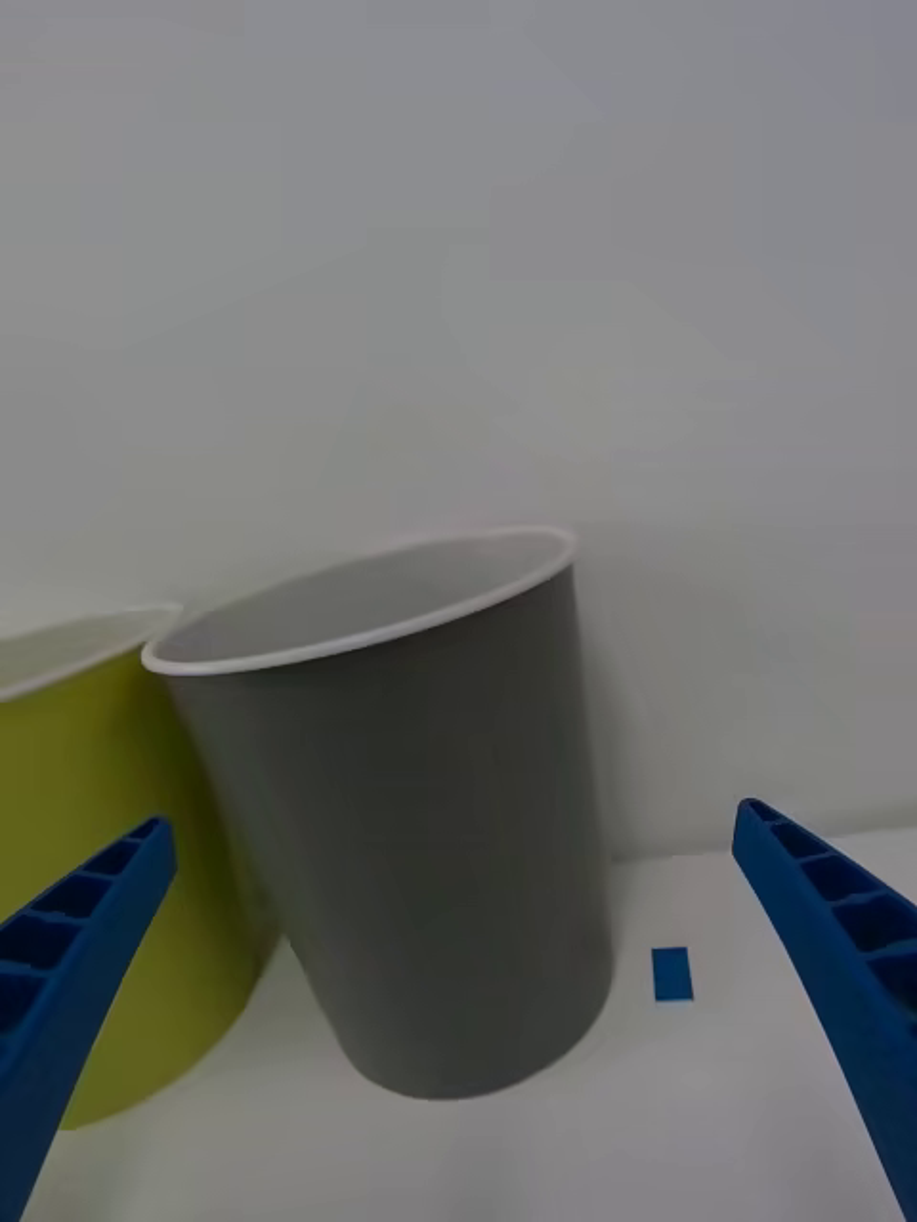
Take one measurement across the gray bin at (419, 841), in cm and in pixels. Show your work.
Physical size ≈ 28.4 cm
Edge pixels: (345, 562), (510, 1084)
Size in pixels = √((510 − 345)² + (1084 − 562)²) = 547 px
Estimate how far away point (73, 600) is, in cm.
48.7
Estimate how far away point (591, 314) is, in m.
0.394
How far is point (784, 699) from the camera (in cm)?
44.4
